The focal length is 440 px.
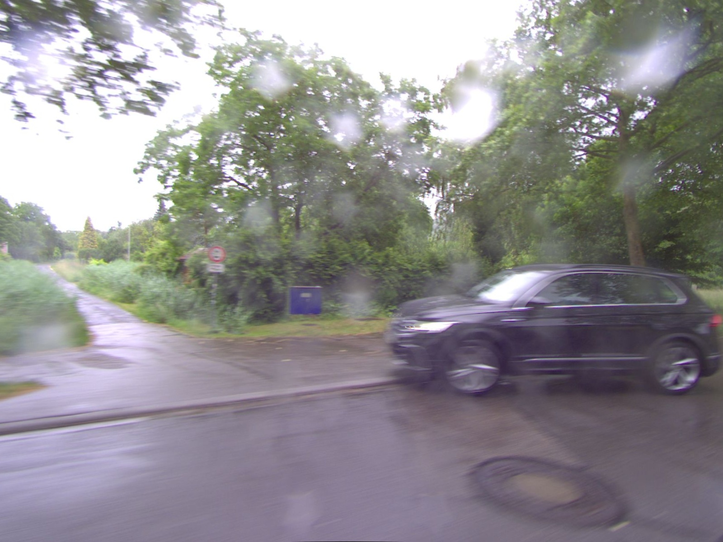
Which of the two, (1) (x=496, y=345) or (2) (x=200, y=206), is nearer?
(1) (x=496, y=345)

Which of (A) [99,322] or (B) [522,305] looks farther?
(A) [99,322]

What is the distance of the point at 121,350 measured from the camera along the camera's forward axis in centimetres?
1163

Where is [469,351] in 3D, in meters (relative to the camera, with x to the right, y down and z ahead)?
(1.32, 0.95, 5.49)

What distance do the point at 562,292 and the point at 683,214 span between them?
29.2 meters

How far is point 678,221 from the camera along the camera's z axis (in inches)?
1149

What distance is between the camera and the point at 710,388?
5.95 meters

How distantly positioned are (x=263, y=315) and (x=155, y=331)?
4.46 meters

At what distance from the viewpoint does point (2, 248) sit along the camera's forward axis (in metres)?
36.9

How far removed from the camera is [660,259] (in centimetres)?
3237

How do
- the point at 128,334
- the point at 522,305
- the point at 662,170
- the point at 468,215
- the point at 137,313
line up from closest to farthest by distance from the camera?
the point at 522,305, the point at 128,334, the point at 137,313, the point at 662,170, the point at 468,215

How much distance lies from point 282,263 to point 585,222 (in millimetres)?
23808

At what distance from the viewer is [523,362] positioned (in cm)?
556

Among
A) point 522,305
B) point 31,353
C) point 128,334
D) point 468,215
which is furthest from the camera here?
point 468,215

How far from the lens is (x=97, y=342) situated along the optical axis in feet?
43.6

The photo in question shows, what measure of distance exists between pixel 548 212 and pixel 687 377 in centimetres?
2973

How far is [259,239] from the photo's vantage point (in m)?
18.4

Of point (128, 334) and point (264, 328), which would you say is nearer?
point (128, 334)

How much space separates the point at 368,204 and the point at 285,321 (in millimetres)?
8986

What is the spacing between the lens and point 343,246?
68.8 ft

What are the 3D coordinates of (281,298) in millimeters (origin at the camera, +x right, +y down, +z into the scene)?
(-3461, 1158, 19041)

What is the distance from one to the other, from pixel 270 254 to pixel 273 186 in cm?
378

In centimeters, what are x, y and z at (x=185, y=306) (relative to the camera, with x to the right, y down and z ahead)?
(-800, 157, 2004)
